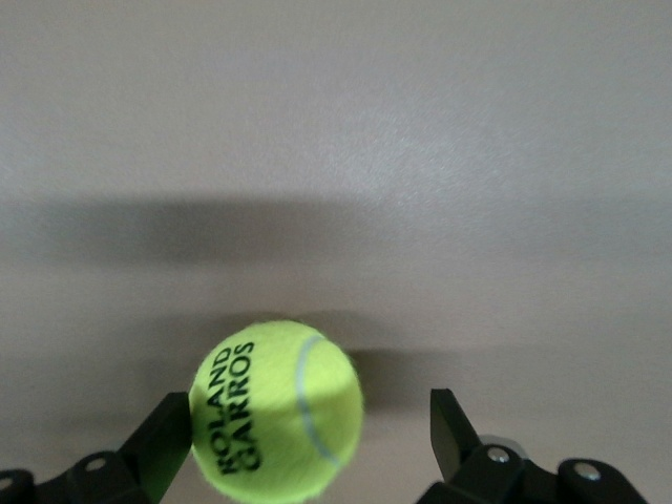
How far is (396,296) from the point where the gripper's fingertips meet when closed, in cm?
6.0

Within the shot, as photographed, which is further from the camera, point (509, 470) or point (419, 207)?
point (419, 207)

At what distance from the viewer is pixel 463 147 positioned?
0.597 ft

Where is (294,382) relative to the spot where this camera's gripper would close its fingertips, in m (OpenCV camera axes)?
(-0.004, -0.016, -0.027)

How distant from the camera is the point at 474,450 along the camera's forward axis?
11.0 centimetres

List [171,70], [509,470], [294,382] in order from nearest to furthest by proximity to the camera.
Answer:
[509,470] → [294,382] → [171,70]

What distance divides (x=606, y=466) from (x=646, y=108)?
16.5cm

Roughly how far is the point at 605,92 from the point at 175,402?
0.221 m

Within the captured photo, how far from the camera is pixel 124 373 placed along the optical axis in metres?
0.187

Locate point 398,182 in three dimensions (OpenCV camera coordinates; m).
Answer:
(0.027, -0.032, 0.182)

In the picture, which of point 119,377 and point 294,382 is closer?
point 294,382

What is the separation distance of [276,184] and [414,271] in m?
0.074

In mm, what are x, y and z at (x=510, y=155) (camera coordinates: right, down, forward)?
(78, -44, 183)

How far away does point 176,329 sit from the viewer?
0.609ft

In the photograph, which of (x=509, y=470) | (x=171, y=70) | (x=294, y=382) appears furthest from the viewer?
(x=171, y=70)

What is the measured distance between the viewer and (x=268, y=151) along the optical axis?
6.99 inches

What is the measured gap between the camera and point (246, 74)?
17.3 cm

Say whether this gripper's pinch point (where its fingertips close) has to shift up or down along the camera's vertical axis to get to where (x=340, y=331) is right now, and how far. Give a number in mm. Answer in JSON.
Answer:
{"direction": "up", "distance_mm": 24}

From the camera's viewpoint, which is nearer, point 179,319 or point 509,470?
point 509,470

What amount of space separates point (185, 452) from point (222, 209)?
0.319ft

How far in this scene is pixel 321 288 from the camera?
0.187m

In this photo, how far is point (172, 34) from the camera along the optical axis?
169 millimetres

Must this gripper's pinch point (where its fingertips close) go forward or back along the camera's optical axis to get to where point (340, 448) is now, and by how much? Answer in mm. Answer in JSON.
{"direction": "back", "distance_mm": 23}

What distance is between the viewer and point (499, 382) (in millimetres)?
197

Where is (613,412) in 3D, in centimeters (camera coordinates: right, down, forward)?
(13.9, 8.0, 20.3)

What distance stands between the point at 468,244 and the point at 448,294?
0.083 ft

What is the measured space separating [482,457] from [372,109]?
139 mm
